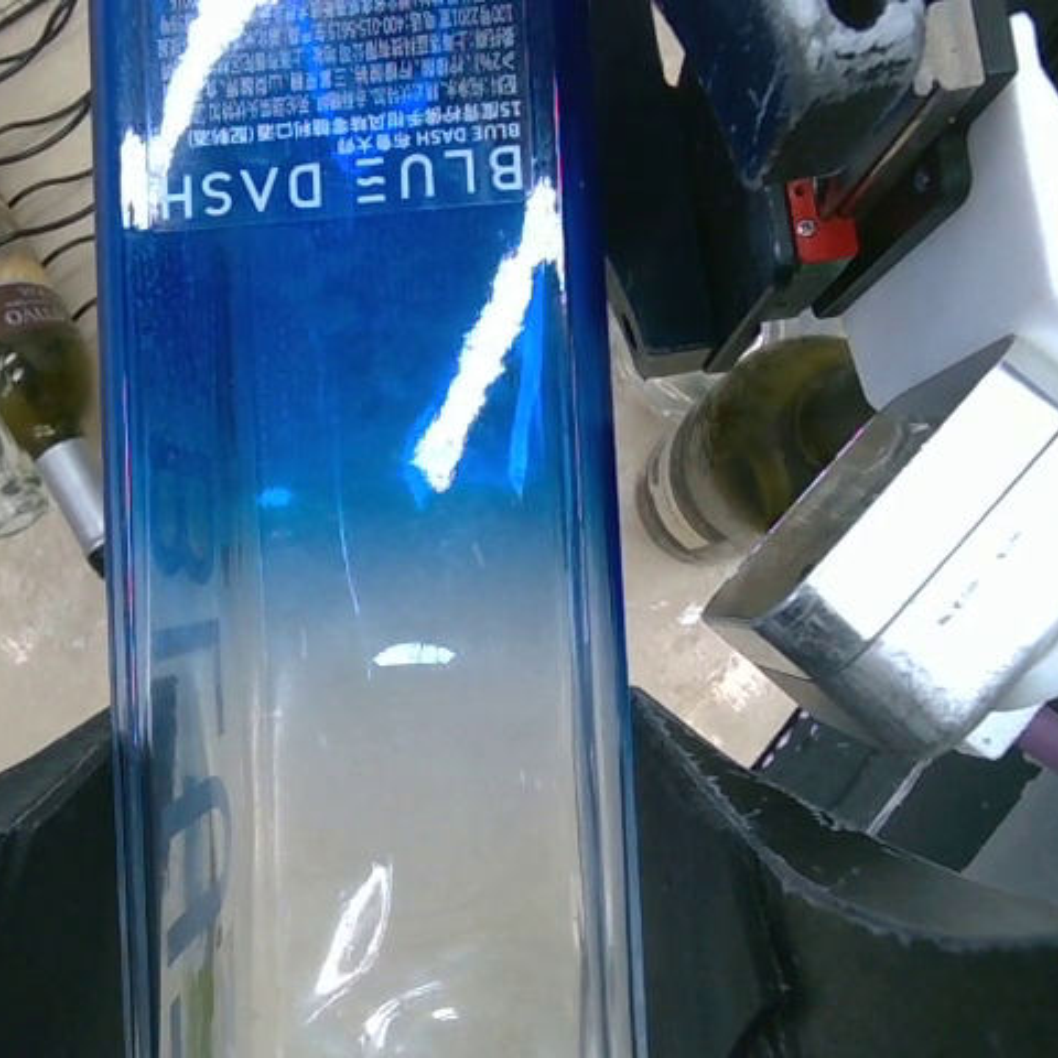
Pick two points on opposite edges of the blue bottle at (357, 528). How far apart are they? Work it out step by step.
True span ≈ 6.1 cm
Opposite edges: (116, 538), (614, 518)
Apparent span = √((614 − 116)² + (538 − 518)²) = 498 px
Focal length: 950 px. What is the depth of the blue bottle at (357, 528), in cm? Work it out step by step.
Distance from the camera = focal length × true span / apparent span = 950 × 6.1 / 498 = 11.6 cm
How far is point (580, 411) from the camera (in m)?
0.115
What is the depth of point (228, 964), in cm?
11.4
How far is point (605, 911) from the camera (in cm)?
11.1
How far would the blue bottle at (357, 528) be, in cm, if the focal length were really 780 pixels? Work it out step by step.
Distance from the camera = focal length × true span / apparent span = 780 × 6.1 / 498 = 9.6 cm
